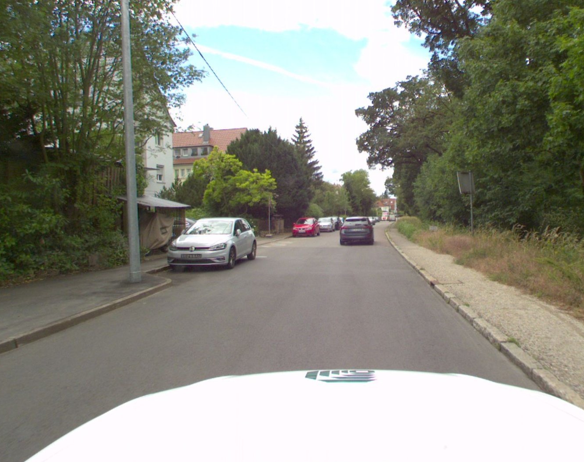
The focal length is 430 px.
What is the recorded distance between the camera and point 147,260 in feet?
48.2

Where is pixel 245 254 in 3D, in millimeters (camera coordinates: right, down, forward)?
(-1369, 706, 14065)

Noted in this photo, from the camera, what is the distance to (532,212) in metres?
17.1

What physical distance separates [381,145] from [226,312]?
4601cm

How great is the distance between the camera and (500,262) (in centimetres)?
885

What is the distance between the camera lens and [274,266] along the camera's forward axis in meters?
12.8

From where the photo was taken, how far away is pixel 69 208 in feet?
40.2

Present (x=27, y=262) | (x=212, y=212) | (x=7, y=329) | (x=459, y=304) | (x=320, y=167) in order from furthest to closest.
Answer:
(x=320, y=167) > (x=212, y=212) > (x=27, y=262) > (x=459, y=304) > (x=7, y=329)

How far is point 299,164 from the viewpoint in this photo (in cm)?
3579

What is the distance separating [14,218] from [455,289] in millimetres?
9471

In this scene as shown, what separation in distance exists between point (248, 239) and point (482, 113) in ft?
27.1

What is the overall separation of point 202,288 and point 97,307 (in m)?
2.47

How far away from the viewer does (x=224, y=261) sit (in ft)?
39.3

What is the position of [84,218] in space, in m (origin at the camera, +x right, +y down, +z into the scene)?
(-5.59, -0.37, 12.38)

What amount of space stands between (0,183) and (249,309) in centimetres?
822

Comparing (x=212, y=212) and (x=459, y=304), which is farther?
(x=212, y=212)

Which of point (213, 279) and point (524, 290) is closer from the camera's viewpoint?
point (524, 290)

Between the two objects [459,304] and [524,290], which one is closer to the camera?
[459,304]

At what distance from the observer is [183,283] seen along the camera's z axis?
10002 mm

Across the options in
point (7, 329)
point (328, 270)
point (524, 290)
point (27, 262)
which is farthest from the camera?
point (328, 270)

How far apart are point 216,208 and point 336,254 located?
58.3 ft

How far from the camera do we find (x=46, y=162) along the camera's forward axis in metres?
11.5

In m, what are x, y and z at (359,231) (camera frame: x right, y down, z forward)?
(3.50, 0.00, 20.87)
